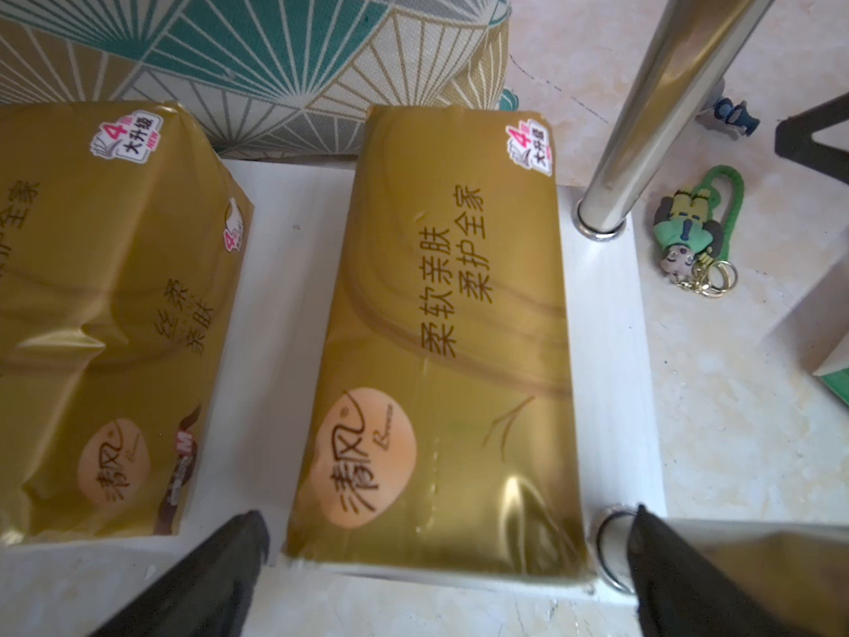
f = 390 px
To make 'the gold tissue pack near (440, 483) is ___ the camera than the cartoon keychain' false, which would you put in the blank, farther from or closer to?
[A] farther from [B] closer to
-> A
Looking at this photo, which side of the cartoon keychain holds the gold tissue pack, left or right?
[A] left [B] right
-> A
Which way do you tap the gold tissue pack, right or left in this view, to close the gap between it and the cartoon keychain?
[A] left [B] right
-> B
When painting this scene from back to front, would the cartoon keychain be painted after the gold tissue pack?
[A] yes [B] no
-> B
